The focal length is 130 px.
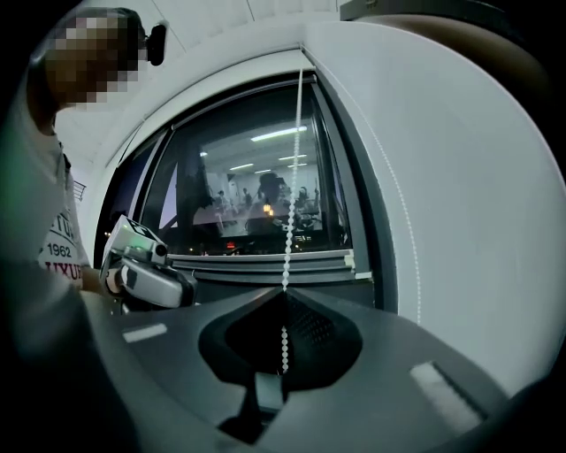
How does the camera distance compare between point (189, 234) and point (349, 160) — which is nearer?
point (349, 160)

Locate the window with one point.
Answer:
(238, 186)

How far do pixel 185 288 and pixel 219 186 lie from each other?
1.227 feet

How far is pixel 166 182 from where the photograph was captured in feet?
1.541

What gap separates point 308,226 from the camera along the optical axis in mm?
297

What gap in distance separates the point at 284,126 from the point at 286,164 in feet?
0.593

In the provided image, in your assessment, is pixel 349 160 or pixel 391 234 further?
pixel 349 160

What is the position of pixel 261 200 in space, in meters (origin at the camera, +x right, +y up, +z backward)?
(-0.065, 0.062, -0.346)

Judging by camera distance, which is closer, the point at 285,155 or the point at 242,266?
the point at 242,266

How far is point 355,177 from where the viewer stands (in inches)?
11.05

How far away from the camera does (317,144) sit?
348mm

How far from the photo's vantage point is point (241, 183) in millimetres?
378

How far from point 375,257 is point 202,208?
48.0 centimetres

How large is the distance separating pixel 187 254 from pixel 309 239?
34.5 centimetres

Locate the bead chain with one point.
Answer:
(291, 210)

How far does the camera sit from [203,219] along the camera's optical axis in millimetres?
369

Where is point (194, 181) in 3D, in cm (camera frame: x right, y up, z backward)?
(-34.5, 15.8, -43.2)

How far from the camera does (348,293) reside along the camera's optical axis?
0.237 meters

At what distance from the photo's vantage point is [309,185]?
0.324 meters
